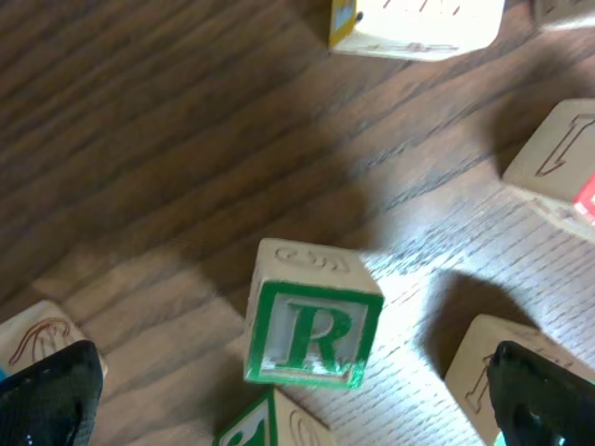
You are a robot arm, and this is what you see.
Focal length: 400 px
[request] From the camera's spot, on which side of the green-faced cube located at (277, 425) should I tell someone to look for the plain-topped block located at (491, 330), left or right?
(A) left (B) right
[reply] (B)
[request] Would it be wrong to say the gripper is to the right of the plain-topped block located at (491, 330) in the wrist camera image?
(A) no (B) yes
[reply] (B)
